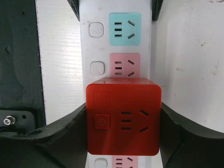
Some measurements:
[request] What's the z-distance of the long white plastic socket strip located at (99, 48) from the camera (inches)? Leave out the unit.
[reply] 6.6
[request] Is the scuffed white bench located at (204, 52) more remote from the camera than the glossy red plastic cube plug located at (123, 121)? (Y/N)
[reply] Y
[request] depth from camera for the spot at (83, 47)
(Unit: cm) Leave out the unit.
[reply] 17.0
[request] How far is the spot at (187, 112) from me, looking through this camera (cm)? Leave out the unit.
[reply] 20.5
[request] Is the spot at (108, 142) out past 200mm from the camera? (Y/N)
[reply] N
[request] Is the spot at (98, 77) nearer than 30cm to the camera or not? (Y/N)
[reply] Y
